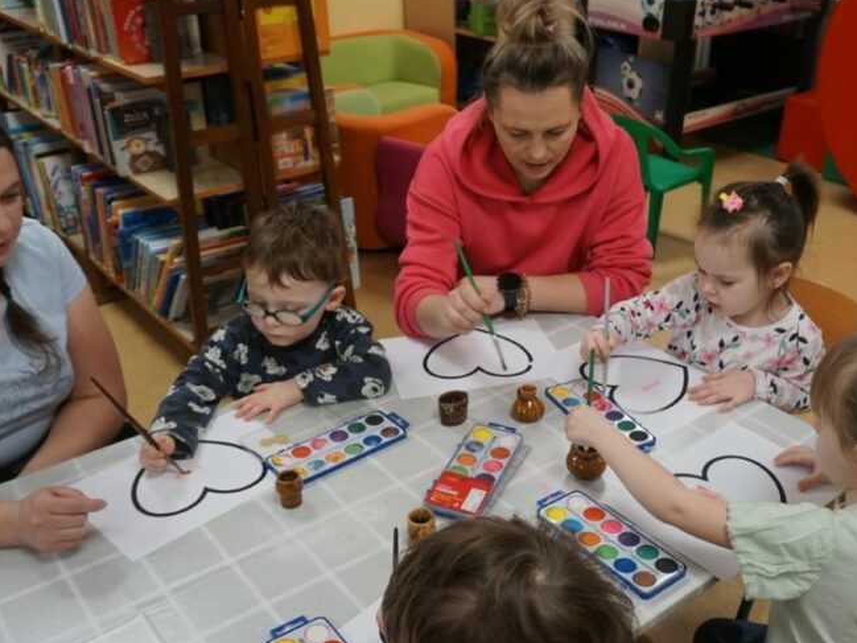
What's the distance to the blue eyeglasses near 281,312 from the camera position?
A. 5.02 m
B. 2.65 m
C. 0.74 m
D. 1.40 m
D
